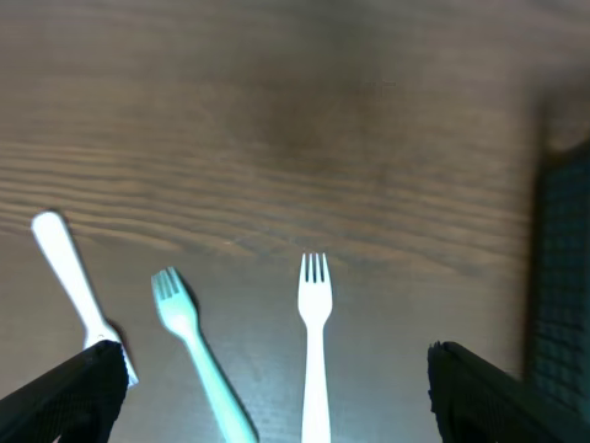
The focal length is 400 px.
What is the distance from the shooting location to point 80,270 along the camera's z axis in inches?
12.52

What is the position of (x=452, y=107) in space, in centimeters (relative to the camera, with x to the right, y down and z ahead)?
(13.0, -9.4, 33.6)

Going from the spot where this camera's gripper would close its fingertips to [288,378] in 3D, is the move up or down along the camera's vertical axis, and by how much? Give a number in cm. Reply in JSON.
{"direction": "down", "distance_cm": 8.9}

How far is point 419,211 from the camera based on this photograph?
0.33 meters

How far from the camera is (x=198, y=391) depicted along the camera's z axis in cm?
31.0

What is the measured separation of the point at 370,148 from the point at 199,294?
0.18 meters

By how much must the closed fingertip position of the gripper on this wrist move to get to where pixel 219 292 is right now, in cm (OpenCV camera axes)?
(-5.5, 2.3, 22.4)

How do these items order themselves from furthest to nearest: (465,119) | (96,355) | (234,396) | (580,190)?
(465,119)
(234,396)
(580,190)
(96,355)

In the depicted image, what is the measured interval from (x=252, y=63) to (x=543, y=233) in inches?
10.55

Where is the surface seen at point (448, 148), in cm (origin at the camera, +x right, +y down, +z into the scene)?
(12.4, -6.0, 33.2)

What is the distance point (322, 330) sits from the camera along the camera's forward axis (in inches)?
12.33

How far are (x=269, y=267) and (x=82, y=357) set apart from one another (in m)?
0.24

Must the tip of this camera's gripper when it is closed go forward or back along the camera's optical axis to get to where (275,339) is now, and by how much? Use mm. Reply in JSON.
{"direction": "forward", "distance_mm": 220}

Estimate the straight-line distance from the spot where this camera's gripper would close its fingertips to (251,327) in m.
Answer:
0.23

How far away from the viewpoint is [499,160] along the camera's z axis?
1.087 ft

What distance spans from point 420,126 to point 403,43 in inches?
2.87

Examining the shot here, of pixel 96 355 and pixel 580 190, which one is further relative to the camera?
pixel 580 190

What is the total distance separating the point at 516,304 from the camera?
0.32 metres

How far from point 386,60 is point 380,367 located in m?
0.25

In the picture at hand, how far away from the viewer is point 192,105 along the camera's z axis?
0.34 m

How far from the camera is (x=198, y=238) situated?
1.060ft

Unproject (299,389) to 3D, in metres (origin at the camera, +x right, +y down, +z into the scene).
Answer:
(0.003, 0.131, 0.311)

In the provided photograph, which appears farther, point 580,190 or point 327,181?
point 327,181

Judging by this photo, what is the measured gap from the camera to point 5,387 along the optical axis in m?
0.31

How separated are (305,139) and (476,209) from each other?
0.15m

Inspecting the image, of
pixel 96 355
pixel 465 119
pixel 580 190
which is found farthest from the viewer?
pixel 465 119

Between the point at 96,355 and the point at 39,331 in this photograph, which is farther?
the point at 39,331
